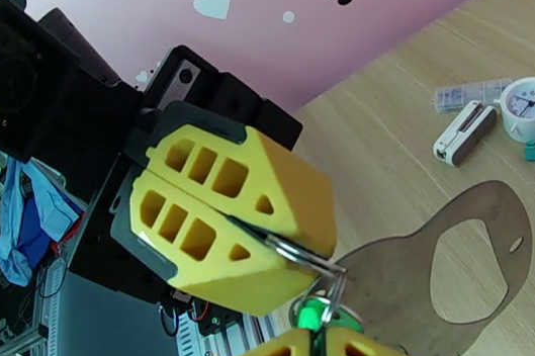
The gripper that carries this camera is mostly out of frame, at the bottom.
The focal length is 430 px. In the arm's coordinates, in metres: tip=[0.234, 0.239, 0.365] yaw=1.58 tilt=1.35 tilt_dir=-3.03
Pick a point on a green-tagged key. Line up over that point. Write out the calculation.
Green-tagged key: at (308, 315)
Where the gripper would land: below the image
Gap right in the image ≈ -0.005 m
Gap up in the image ≈ 0.010 m
Image right, in the arm's axes = (cos(yaw), sin(yaw)) = (cos(1.58), sin(1.58)) = (-0.009, 1.000)
Image up, in the arm's axes = (-sin(yaw), cos(yaw)) = (-1.000, -0.009)
Move = gap right * image right + gap up * image up = -0.005 * (-0.009, 1.000) + 0.010 * (-1.000, -0.009) = (-0.010, -0.005) m
Target = tip + move = (0.234, 0.239) + (-0.010, -0.005) = (0.224, 0.234) m
Length of the move = sqrt((-0.010)^2 + (-0.005)^2) = 0.011 m
Lined up before moving (within 0.02 m)? 0.011 < 0.02, so yes
